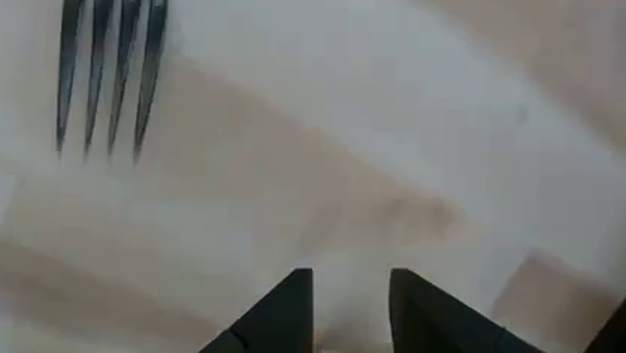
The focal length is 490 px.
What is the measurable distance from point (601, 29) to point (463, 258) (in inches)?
3.18

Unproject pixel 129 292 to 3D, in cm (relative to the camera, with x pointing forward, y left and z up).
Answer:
(13.6, 5.3, -3.3)

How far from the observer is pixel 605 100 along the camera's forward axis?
15.6cm

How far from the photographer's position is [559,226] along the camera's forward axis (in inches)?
6.64

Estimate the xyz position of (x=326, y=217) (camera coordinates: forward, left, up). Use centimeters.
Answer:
(14.5, -0.4, -1.2)

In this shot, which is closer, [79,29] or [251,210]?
[79,29]

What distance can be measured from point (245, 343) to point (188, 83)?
0.245 feet

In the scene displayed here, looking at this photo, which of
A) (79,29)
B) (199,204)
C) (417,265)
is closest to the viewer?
(79,29)

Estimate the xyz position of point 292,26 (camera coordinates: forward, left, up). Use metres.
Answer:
(0.124, 0.005, 0.038)

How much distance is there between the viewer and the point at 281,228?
14.2cm

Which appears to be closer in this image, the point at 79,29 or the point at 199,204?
the point at 79,29

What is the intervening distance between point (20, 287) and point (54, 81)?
0.06 meters

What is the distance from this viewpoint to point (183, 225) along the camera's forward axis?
13.4cm

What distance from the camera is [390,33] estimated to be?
131mm

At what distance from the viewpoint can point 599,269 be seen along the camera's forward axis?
0.592 feet

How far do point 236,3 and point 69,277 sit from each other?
8.5cm

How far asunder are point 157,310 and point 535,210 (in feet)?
0.41

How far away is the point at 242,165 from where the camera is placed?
13.3 cm

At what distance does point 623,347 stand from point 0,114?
22.5cm

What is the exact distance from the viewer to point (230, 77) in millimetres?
124

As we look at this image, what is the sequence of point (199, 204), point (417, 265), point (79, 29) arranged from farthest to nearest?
point (417, 265)
point (199, 204)
point (79, 29)

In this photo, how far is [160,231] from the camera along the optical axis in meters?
0.13

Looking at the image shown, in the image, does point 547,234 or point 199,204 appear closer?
point 199,204
